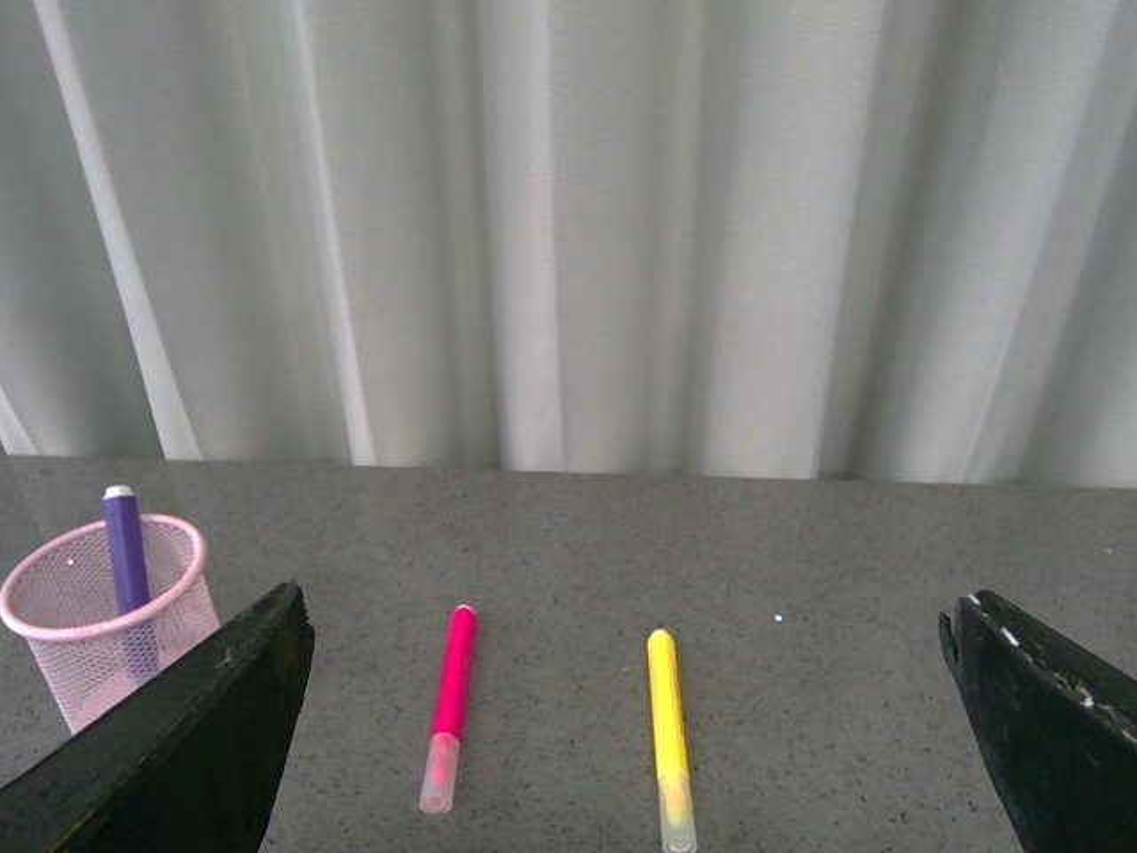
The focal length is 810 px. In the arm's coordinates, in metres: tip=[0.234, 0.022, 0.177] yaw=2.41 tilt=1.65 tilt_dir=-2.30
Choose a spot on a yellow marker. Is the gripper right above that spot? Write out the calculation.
Yellow marker: pixel (672, 763)
Where the gripper would land: below the image
Gap right in the image ≈ 0.049 m
Gap up in the image ≈ 0.204 m
Image right, in the arm's axes = (cos(yaw), sin(yaw)) = (cos(2.41), sin(2.41)) = (-0.744, 0.668)
Image up, in the arm's axes = (-sin(yaw), cos(yaw)) = (-0.668, -0.744)
Move = gap right * image right + gap up * image up = 0.049 * (-0.744, 0.668) + 0.204 * (-0.668, -0.744) = (-0.173, -0.119) m
Goal = tip + move = (0.234, 0.022) + (-0.173, -0.119) = (0.061, -0.097) m
Distance to move = sqrt((-0.173)^2 + (-0.119)^2) = 0.210 m
Lined up (within 0.02 m)? 0.210 >= 0.02, so no
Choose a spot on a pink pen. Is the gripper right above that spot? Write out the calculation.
Pink pen: pixel (436, 798)
Where the gripper would land: below the image
Gap right in the image ≈ -0.064 m
Gap up in the image ≈ 0.188 m
Image right, in the arm's axes = (cos(yaw), sin(yaw)) = (cos(2.41), sin(2.41)) = (-0.744, 0.668)
Image up, in the arm's axes = (-sin(yaw), cos(yaw)) = (-0.668, -0.744)
Move = gap right * image right + gap up * image up = -0.064 * (-0.744, 0.668) + 0.188 * (-0.668, -0.744) = (-0.078, -0.183) m
Goal = tip + move = (0.234, 0.022) + (-0.078, -0.183) = (0.156, -0.161) m
Distance to move = sqrt((-0.078)^2 + (-0.183)^2) = 0.199 m
Lined up (within 0.02 m)? 0.199 >= 0.02, so no
